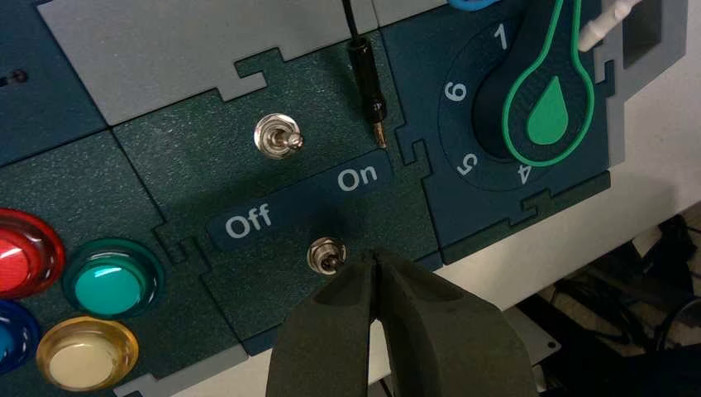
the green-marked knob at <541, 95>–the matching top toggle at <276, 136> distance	10.1 centimetres
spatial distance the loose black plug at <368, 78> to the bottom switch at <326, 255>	7.4 centimetres
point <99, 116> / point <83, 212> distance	3.4 centimetres
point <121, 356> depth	13.8 centimetres
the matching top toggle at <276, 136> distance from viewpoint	13.2 centimetres
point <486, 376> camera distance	6.9 centimetres
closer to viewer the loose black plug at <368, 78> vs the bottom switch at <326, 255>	The loose black plug
